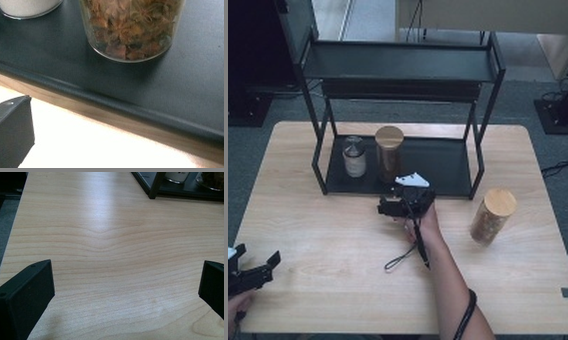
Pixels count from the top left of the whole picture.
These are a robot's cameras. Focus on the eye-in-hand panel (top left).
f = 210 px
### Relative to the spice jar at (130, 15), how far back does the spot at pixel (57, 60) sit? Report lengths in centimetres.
2.8 centimeters

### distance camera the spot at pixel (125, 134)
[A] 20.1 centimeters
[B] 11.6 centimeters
B

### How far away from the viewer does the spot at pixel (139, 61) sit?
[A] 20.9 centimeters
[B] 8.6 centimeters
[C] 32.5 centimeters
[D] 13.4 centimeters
D

